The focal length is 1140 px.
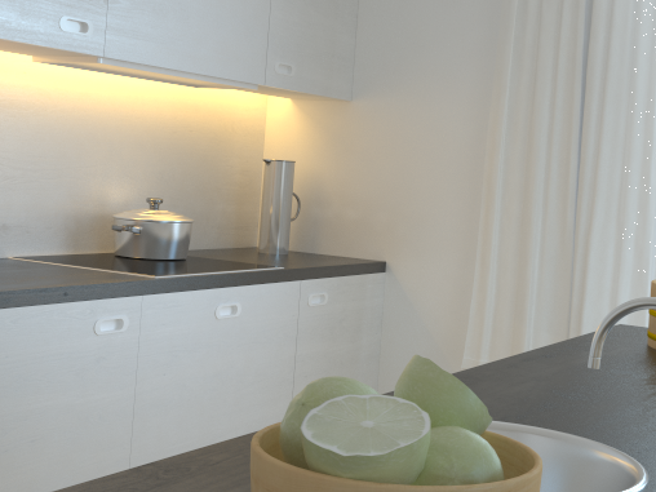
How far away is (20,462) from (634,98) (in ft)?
7.25

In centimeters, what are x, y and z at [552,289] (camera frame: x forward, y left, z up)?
(391, -77, -15)

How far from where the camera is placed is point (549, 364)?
2.13 meters

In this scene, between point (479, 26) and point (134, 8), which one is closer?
point (134, 8)

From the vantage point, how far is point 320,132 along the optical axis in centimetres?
446

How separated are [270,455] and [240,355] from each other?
2.71 meters

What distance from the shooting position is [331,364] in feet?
13.2

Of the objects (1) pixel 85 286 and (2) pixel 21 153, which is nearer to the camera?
(1) pixel 85 286

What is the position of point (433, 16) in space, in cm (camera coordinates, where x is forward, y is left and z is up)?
(420, -39, 86)

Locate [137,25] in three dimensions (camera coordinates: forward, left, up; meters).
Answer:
(3.29, 0.55, 0.64)

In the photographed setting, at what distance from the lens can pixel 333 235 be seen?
14.6 ft

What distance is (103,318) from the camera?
300 cm

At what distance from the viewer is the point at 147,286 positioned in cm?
314

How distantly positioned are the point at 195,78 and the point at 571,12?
1.32 meters

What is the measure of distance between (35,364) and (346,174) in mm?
1857

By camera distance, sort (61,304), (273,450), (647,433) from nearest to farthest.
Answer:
(273,450) → (647,433) → (61,304)

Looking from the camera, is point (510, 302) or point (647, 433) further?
point (510, 302)

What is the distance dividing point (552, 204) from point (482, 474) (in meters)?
3.21

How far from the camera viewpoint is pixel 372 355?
4298 millimetres

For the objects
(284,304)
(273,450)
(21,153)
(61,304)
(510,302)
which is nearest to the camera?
(273,450)

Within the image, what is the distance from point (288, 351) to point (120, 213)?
707mm

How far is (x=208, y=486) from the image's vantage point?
47.6 inches

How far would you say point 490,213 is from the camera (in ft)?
13.2
